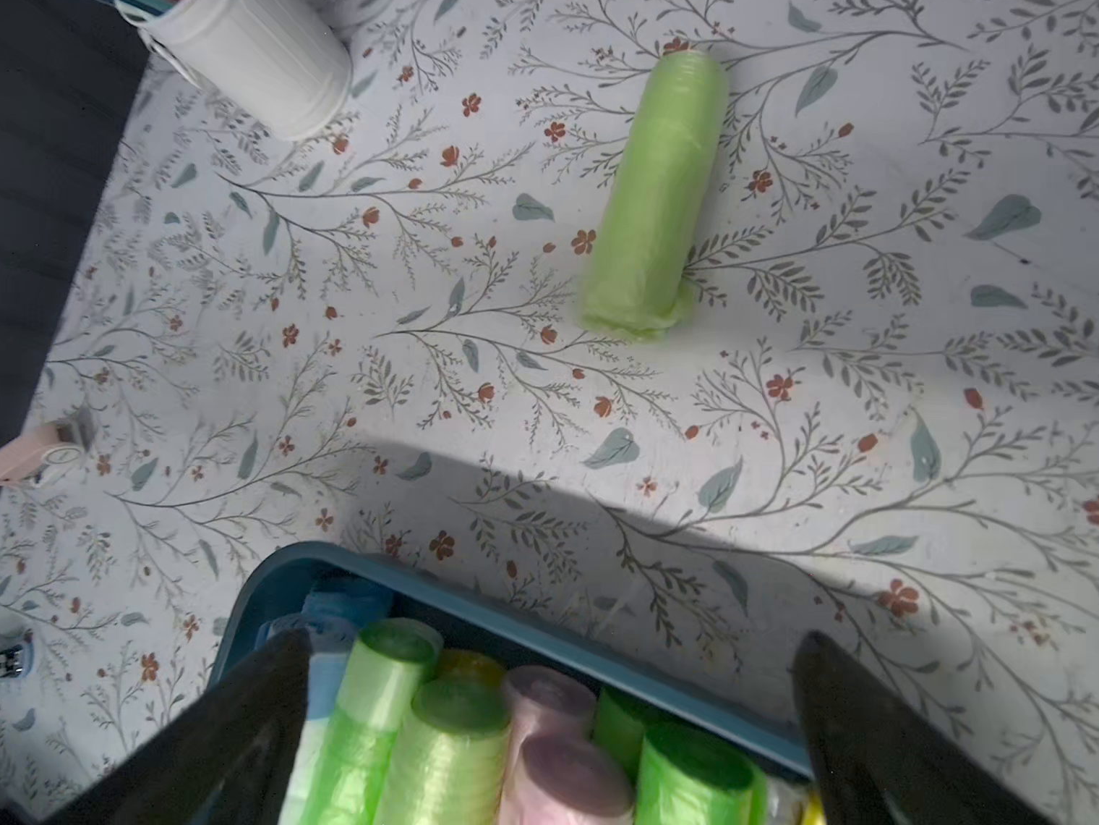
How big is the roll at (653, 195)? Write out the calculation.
Physical size ≈ 15.2 cm
Endpoints: (626, 338), (681, 50)
Size in pixels = √((681 - 626)² + (338 - 50)²) = 293 px
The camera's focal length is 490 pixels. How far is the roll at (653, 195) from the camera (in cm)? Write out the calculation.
Depth = focal length · physical size / size in pixels = 490 · 15.2 / 293 = 25.4 cm
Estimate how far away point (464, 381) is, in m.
0.322
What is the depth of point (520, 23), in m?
0.361
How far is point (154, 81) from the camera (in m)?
0.497
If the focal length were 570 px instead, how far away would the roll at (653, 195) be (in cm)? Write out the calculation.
Depth = focal length · physical size / size in pixels = 570 · 15.2 / 293 = 29.6 cm
